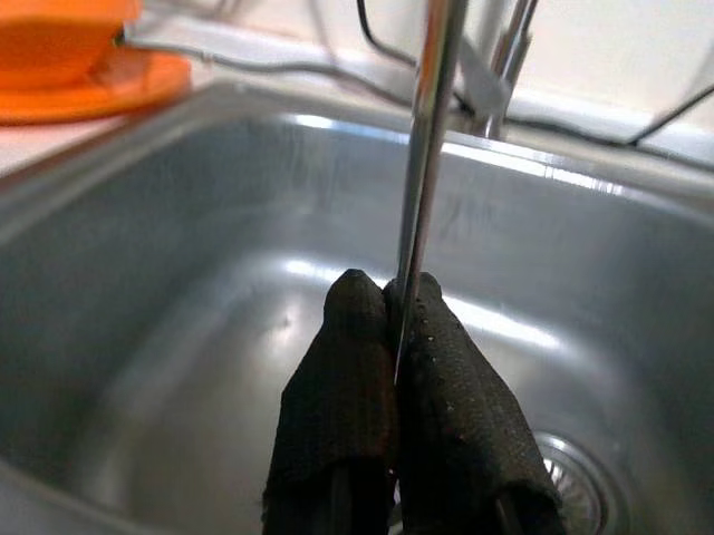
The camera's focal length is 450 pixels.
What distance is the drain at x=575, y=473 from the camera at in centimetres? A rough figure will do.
About 38 cm
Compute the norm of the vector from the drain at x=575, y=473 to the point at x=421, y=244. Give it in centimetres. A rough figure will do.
About 40 cm
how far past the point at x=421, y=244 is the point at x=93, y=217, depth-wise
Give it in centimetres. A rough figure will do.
About 20 cm
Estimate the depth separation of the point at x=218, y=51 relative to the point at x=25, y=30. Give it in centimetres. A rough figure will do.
About 21 cm
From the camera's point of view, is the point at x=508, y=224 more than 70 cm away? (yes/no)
No
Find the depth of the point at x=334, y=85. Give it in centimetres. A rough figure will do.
About 48 cm
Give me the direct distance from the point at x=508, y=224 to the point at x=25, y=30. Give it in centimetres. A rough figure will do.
About 39 cm
